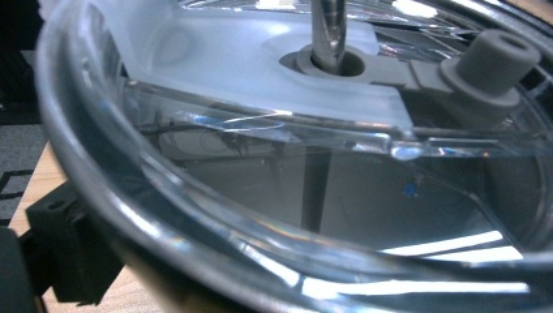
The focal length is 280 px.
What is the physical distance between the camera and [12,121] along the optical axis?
1017mm

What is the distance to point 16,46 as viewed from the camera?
969 millimetres

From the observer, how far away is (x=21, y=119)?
102.9cm

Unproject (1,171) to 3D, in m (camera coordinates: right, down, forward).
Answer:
(-0.874, 0.047, 0.896)

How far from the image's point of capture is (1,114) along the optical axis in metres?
1.035

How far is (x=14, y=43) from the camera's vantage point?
0.964 m

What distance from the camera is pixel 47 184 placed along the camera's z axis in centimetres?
20.1

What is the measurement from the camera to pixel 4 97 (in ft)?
3.432

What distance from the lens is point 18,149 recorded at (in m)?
0.956

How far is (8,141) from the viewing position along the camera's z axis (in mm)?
971
